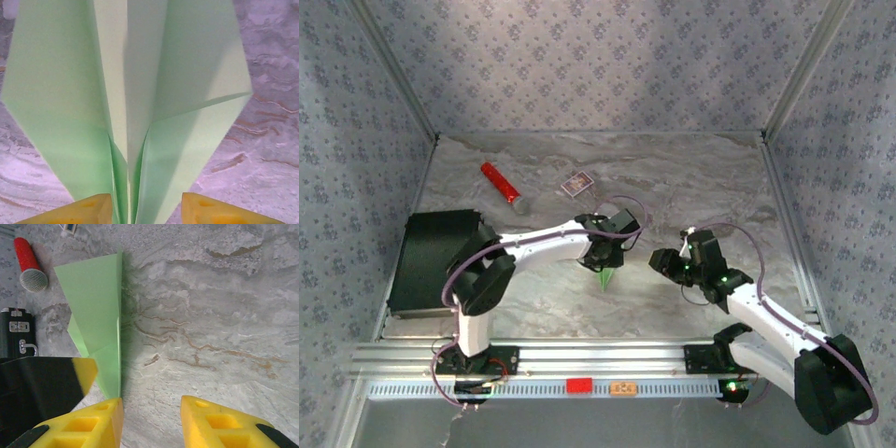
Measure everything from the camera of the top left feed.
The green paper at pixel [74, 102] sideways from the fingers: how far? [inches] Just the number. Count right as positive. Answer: -1.3
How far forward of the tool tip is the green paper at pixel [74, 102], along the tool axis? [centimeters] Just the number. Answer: 2.5
